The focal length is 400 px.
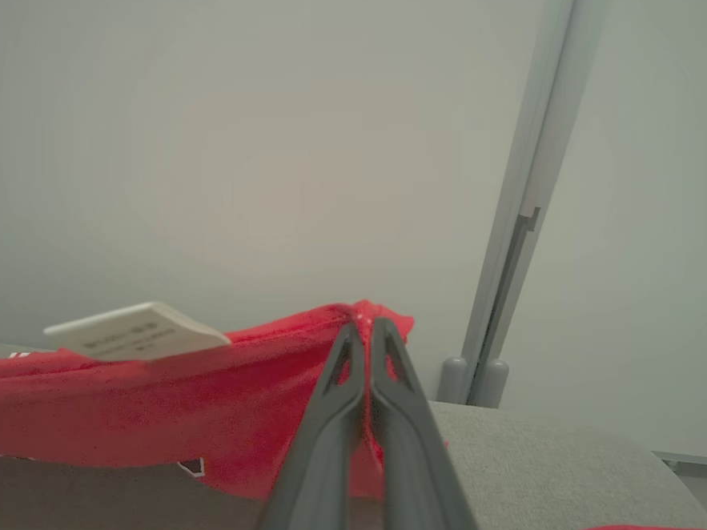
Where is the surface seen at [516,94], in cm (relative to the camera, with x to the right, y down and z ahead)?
(16.3, -16.9, 40.4)

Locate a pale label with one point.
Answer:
(138, 331)

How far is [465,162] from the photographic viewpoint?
44.1 centimetres

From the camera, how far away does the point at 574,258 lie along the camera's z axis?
49.7 centimetres

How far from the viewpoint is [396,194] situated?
18.31 inches

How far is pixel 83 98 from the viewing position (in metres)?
0.483

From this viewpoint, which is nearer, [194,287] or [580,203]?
[580,203]

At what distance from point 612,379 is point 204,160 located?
64.4 centimetres

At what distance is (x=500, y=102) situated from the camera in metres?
0.409

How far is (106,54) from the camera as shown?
45.6cm

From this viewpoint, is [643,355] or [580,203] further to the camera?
[643,355]

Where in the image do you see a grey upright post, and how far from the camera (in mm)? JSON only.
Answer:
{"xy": [530, 201], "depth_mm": 455}

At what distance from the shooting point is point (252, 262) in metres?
0.529

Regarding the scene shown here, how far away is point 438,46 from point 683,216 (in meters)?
0.341

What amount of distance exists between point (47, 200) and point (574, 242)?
27.38 inches

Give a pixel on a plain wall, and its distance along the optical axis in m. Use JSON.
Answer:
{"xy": [210, 138], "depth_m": 0.470}

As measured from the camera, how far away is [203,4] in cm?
41.8

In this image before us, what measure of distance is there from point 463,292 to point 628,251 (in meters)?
0.207

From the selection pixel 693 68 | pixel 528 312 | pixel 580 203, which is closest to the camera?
pixel 693 68

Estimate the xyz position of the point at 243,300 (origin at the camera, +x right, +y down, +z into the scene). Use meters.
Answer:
(-0.155, 0.051, 0.556)
